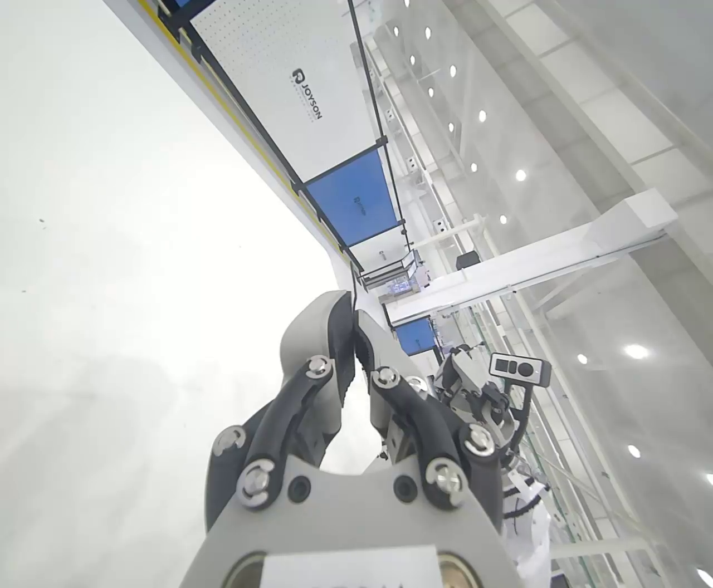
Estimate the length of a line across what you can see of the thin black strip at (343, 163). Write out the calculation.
Actual span ≈ 78.8 cm
Edges: (314, 181), (386, 138)
Span in pixels = √((386 - 314)² + (181 - 138)²) = 84 px
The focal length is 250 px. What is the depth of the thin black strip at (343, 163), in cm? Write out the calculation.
Distance from the camera = focal length × actual span / span in pixels = 250 × 78.8 / 84 = 234.5 cm
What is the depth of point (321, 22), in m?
1.501
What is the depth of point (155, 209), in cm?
23.7
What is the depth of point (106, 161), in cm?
20.3
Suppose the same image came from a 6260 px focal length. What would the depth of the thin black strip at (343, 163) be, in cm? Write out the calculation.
Distance from the camera = focal length × actual span / span in pixels = 6260 × 78.8 / 84 = 5872.5 cm
